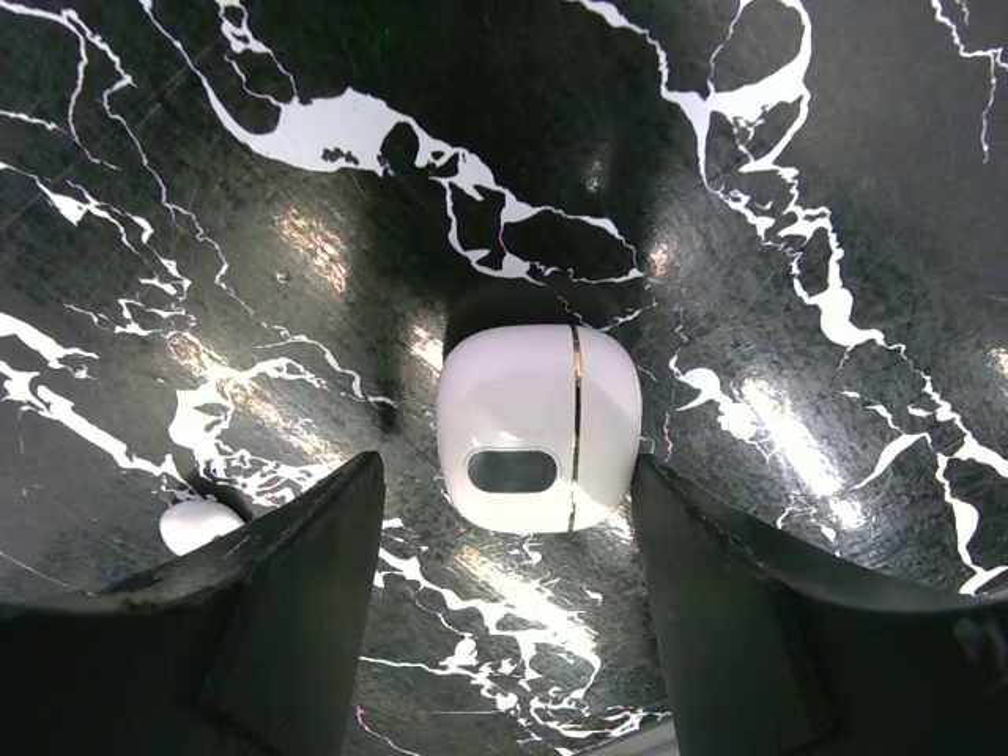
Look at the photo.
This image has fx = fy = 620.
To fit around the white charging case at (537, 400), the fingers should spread 1.7 in.
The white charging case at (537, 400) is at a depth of 4.7 in.
